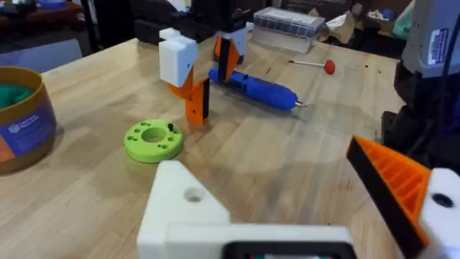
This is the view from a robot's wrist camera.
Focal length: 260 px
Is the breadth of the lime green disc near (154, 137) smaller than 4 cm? no
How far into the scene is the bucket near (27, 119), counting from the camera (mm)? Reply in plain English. Relative to the camera, the bucket near (27, 119) sits at a depth of 329 mm.
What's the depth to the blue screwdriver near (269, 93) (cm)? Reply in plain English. The blue screwdriver near (269, 93) sits 51.9 cm from the camera.
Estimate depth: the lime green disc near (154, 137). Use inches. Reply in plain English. In camera coordinates, the lime green disc near (154, 137) has a depth of 17.0 in.
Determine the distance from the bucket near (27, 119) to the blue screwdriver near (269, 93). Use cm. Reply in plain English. A straight line from the bucket near (27, 119) to the blue screwdriver near (269, 93) would be 38.9 cm long.
